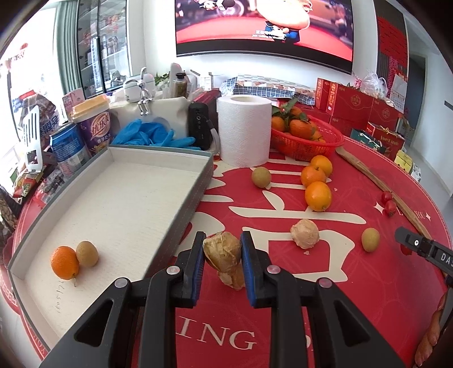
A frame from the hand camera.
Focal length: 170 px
Is the paper towel roll under 20 cm across?
a. Yes
b. No
=> a
Measured from the camera, is the grey-rimmed white tray at (141, 195) closer or farther than the papery husked physalis?
a. farther
b. closer
=> a
The grey-rimmed white tray at (141, 195) doesn't move. Which direction in the frame, up or down, does the paper towel roll have to travel to reach it?
a. up
b. down
=> b
